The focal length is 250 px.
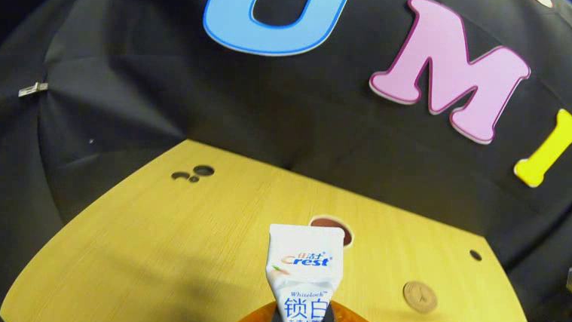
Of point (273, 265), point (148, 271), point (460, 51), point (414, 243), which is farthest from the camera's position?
point (414, 243)

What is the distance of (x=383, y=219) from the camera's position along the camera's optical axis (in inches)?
22.81

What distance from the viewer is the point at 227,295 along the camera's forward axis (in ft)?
0.95

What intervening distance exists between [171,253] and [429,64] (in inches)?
24.76

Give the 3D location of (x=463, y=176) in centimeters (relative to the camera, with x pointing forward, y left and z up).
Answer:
(50.8, -46.2, -2.4)

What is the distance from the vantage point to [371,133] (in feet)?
1.76

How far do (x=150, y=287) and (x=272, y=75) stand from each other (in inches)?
20.38

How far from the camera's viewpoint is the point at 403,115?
48.5cm

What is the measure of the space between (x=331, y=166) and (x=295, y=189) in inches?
4.68

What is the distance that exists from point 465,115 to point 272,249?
53.7cm

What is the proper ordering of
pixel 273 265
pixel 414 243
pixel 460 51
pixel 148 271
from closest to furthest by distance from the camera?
pixel 273 265, pixel 148 271, pixel 460 51, pixel 414 243

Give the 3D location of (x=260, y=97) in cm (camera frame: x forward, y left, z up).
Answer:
(56.5, 6.3, 17.5)

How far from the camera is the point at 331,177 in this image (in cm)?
64.6

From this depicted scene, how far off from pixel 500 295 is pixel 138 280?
2.773 feet

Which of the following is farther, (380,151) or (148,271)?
(380,151)

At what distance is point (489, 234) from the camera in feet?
1.81

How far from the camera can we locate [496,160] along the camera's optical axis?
448 mm

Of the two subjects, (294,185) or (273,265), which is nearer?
(273,265)

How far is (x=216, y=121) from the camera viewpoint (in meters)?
0.64

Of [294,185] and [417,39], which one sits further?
[294,185]

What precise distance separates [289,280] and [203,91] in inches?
23.29

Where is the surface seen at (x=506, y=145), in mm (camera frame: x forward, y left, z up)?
(419, -543, 79)

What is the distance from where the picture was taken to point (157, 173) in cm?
52.6
